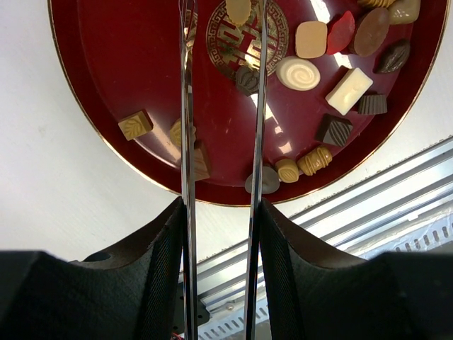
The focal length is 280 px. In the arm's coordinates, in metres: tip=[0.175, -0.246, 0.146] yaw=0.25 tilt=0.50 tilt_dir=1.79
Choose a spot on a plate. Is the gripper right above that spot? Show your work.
Plate: pixel (118, 46)
Spot straight below the gripper: (219, 140)
Error right in the picture ≈ -0.086 m
Error up in the picture ≈ 0.084 m
Picture right, in the arm's axes = (cos(yaw), sin(yaw)) = (cos(0.25), sin(0.25)) = (0.969, 0.247)
Picture up, in the arm's axes = (-sin(yaw), cos(yaw)) = (-0.247, 0.969)
Move = error right × picture right + error up × picture up = -0.086 × (0.969, 0.247) + 0.084 × (-0.247, 0.969) = (-0.104, 0.060) m
Target = tip + move = (0.175, -0.246) + (-0.104, 0.060) = (0.071, -0.186) m
Distance to move = √((-0.104)² + 0.060²) = 0.120 m
Lined up (within 0.02 m)? 0.120 ≥ 0.02, so no
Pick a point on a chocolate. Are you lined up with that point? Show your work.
Chocolate: pixel (395, 57)
Spot straight below the gripper: (219, 140)
Error right in the picture ≈ 0.149 m
Error up in the picture ≈ 0.078 m
Picture right, in the arm's axes = (cos(yaw), sin(yaw)) = (cos(0.25), sin(0.25)) = (0.969, 0.247)
Picture up, in the arm's axes = (-sin(yaw), cos(yaw)) = (-0.247, 0.969)
Move = error right × picture right + error up × picture up = 0.149 × (0.969, 0.247) + 0.078 × (-0.247, 0.969) = (0.125, 0.112) m
Target = tip + move = (0.175, -0.246) + (0.125, 0.112) = (0.300, -0.134) m
Distance to move = √(0.125² + 0.112²) = 0.168 m
Lined up (within 0.02 m)? 0.168 ≥ 0.02, so no
